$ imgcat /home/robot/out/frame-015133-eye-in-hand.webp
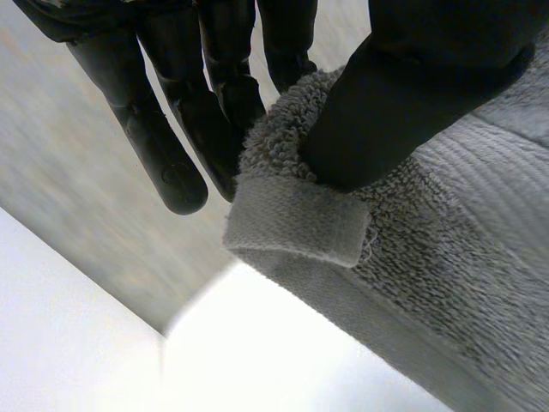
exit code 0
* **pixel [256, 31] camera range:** 68.0 centimeters
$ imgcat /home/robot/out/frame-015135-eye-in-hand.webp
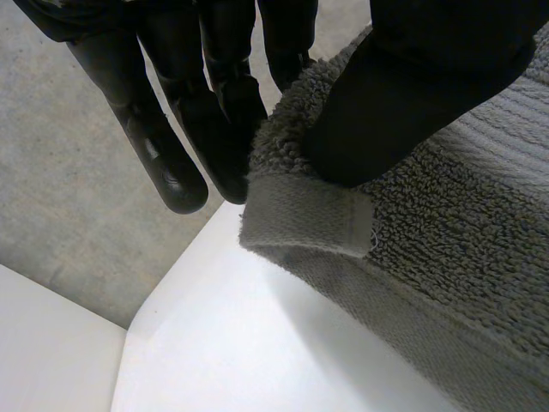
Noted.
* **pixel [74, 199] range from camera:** 50.5 centimeters
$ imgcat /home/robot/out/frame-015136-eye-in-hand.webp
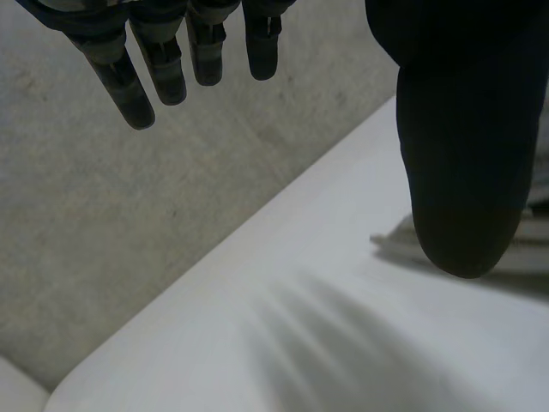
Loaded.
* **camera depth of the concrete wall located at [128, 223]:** 60.3 centimeters
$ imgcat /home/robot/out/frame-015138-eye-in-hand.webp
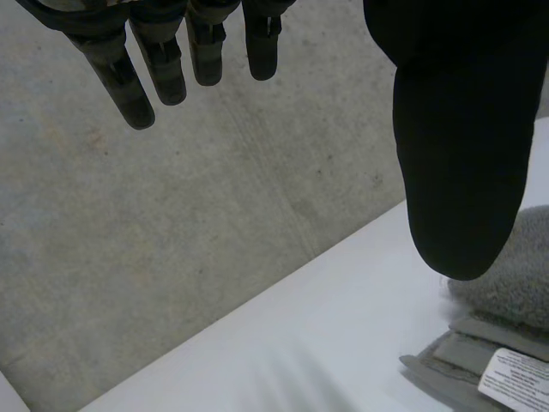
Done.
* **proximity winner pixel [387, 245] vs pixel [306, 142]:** pixel [387, 245]
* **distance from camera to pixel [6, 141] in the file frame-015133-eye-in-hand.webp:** 59.0 centimeters
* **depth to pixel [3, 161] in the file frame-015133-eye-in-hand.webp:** 59.5 centimeters
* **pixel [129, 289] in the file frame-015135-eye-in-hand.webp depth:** 55.7 centimeters
